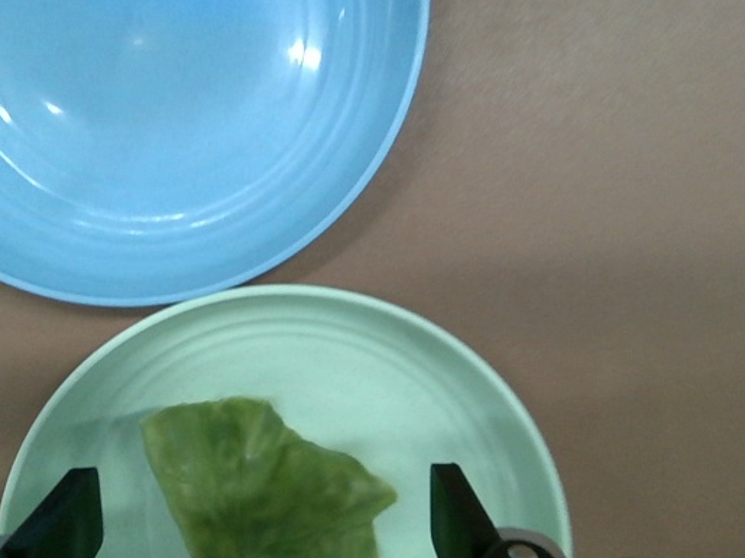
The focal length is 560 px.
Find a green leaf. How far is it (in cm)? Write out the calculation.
Pixel: (274, 509)
Edges: (168, 505), (389, 505)
Apparent span = 389 - 168 = 221 px
True span ~ 8.1 cm
Distance from the camera = focal length * true span / apparent span = 560 * 8.1 / 221 = 20.5 cm
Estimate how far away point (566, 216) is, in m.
0.210
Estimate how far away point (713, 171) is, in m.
0.209
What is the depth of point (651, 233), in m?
0.211
